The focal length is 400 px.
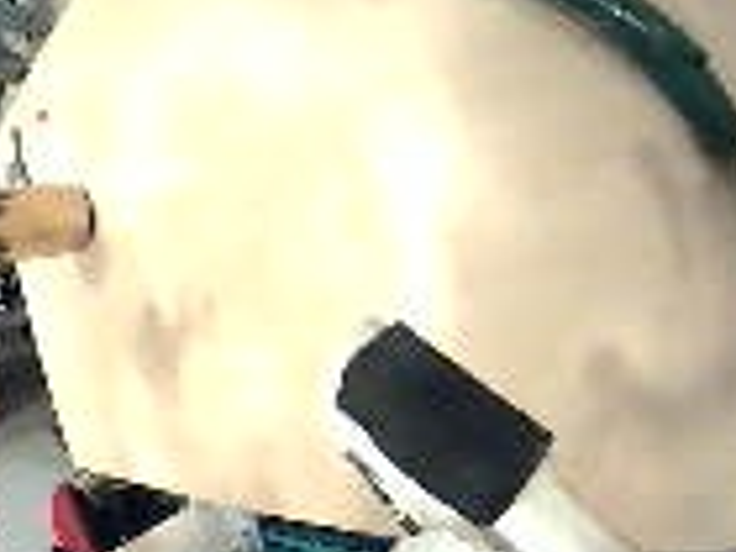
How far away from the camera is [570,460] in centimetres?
26.6

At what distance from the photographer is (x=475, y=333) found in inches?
11.51

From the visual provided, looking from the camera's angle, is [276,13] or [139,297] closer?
[276,13]

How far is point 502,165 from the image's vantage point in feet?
0.925

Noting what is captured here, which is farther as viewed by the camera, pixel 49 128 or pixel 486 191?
pixel 49 128

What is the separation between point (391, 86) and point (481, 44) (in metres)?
0.073

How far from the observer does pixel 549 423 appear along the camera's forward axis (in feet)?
0.894

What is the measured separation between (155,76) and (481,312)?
0.417m

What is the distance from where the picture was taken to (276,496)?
14.99 inches

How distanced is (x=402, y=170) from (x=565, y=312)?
147 millimetres

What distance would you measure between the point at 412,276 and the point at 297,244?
4.14 inches

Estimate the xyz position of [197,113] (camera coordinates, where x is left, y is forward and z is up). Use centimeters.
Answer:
(16.1, 38.3, 17.5)

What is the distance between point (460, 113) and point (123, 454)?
656 millimetres

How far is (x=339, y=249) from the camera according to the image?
0.337 m

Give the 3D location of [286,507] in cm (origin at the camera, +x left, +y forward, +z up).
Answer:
(7.2, 37.4, -24.0)

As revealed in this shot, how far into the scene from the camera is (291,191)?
34.9cm

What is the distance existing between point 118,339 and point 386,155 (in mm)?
446

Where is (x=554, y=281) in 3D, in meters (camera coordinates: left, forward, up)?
(-0.123, 0.270, 0.000)

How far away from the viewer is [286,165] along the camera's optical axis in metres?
0.348

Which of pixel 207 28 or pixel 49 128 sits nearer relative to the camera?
pixel 207 28

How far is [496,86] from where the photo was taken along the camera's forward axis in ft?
0.922
